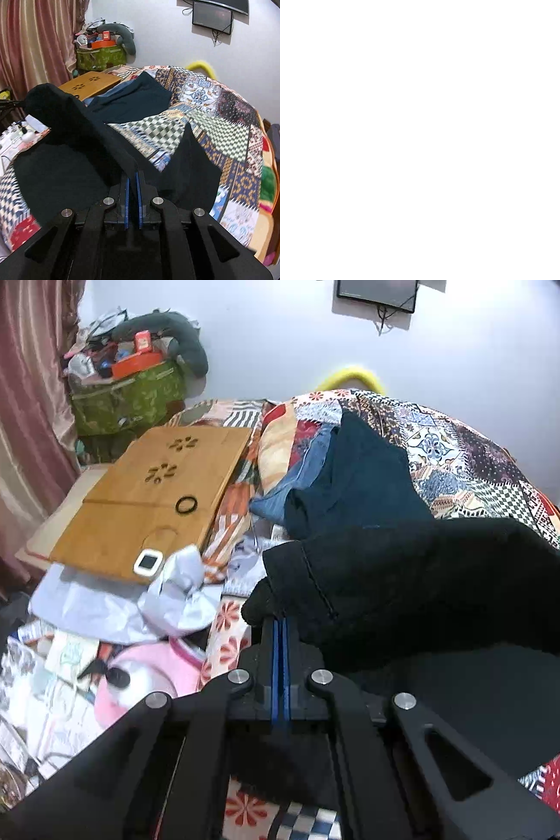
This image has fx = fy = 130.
Looking at this photo, what's the depth of the bed at <231, 133>?
a. 17 inches
b. 31 inches
a
Quick one: depth of the surface at <177, 87>?
a. 16 inches
b. 25 inches
c. 10 inches
b
Report the depth value at the surface at <33, 83>.
a. 43 inches
b. 13 inches
c. 24 inches
a
Given 25 inches, is the surface at <229, 148> nearer the camera than that?
a. Yes
b. No
a
Looking at this photo, what's the depth of the surface at <222, 166>?
a. 13 inches
b. 7 inches
c. 24 inches
a
